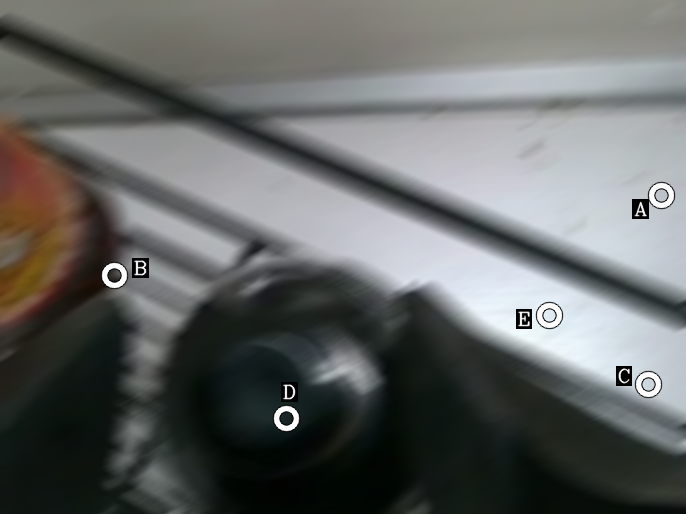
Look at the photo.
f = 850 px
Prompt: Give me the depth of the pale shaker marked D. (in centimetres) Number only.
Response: 14.6

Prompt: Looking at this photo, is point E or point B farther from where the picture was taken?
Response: point E

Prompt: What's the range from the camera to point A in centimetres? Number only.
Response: 42.9

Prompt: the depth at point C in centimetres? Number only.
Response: 40.6

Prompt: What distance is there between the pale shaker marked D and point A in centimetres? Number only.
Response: 33.4

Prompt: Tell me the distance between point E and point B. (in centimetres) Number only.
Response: 22.8

